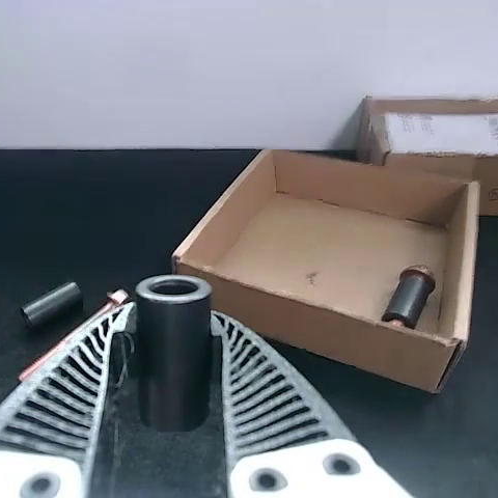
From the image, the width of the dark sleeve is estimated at 1.9 centimeters.
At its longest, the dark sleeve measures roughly 4.0 centimeters.
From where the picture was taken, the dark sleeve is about 11.8 centimeters away.
